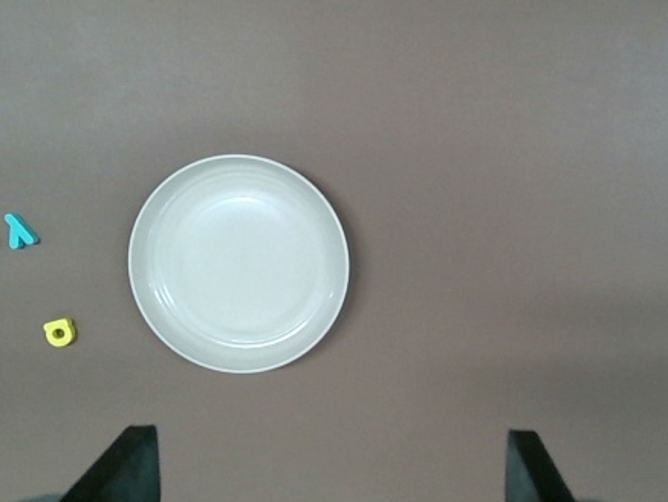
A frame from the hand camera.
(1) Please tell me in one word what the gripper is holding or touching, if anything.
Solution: Nothing
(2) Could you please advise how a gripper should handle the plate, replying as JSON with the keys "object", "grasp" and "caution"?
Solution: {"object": "plate", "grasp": "pinch the rim gently and keep it level", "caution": "avoid squeezing hard or dropping it, as it may be breakable"}
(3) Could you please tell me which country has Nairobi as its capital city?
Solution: Nairobi is the capital of Kenya.
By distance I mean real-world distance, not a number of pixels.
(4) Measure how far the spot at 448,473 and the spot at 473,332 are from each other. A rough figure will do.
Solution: 0.14 m
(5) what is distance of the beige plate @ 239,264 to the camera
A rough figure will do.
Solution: 0.56 m
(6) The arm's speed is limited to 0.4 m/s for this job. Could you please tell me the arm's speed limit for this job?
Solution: 0.4 m/s
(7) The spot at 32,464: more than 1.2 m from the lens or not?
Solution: no
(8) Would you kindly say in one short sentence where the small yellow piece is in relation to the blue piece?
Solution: The yellow piece is below the blue piece in the photo.
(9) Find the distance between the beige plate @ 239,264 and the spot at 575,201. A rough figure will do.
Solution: 0.32 m
